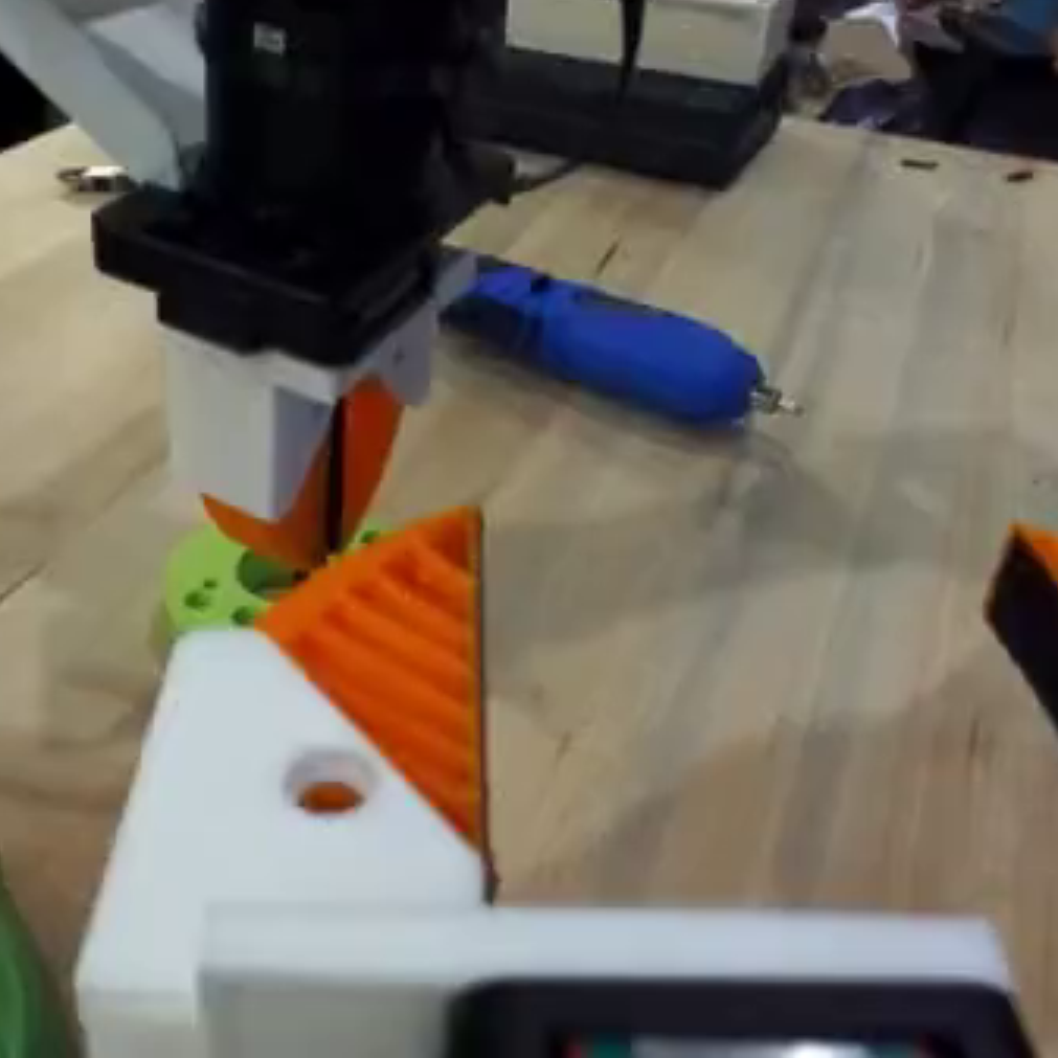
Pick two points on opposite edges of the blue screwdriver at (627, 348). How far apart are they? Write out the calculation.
True size ≈ 4.5 cm
Edges: (610, 397), (643, 306)
Apparent size = √((643 − 610)² + (397 − 306)²) = 97 px
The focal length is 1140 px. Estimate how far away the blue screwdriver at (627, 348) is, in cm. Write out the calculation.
Depth = focal length × true size / apparent size = 1140 × 4.5 / 97 = 52.9 cm
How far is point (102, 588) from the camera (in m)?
0.428
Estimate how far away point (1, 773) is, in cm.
35.7
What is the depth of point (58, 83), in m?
0.269
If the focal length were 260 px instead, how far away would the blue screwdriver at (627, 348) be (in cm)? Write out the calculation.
Depth = focal length × true size / apparent size = 260 × 4.5 / 97 = 12.1 cm
